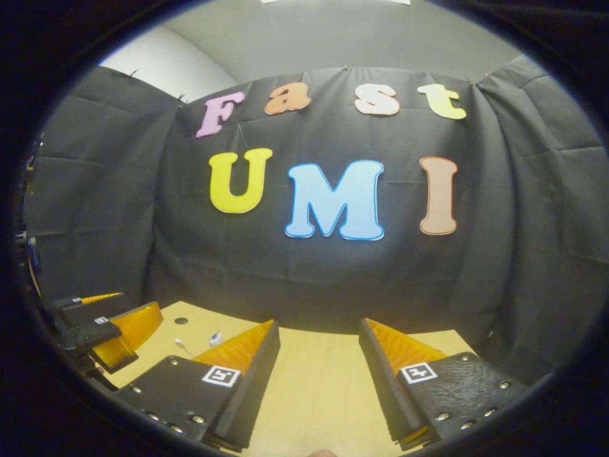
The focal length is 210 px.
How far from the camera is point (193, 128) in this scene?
957 millimetres

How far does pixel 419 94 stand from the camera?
632 mm

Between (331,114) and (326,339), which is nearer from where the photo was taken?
(326,339)

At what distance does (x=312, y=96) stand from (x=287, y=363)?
1.184 metres

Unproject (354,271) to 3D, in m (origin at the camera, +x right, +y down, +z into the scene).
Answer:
(0.177, 0.172, 0.693)

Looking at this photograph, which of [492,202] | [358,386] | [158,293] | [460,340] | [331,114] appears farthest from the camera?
[158,293]

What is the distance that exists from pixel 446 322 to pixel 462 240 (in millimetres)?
373

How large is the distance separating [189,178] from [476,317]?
153.4 centimetres

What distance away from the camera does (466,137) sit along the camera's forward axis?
0.569 metres

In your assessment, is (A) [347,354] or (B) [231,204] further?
(B) [231,204]

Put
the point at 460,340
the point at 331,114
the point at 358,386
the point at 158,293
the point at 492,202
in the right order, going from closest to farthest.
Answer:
the point at 358,386
the point at 460,340
the point at 492,202
the point at 331,114
the point at 158,293

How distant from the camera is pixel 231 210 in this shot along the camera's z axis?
840 millimetres

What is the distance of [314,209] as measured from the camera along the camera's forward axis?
75.0cm

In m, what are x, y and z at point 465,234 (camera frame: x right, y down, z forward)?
(0.587, 0.020, 0.576)

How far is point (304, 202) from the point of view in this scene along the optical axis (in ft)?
2.501

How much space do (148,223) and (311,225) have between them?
958 millimetres

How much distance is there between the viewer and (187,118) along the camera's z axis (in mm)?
982

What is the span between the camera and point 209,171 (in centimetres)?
88.8

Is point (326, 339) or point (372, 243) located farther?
point (372, 243)

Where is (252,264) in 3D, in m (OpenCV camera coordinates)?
(-0.212, 0.163, 0.802)

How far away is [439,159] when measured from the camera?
2.006 ft

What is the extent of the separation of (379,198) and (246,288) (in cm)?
66.3

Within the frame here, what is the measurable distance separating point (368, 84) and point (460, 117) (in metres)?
0.467
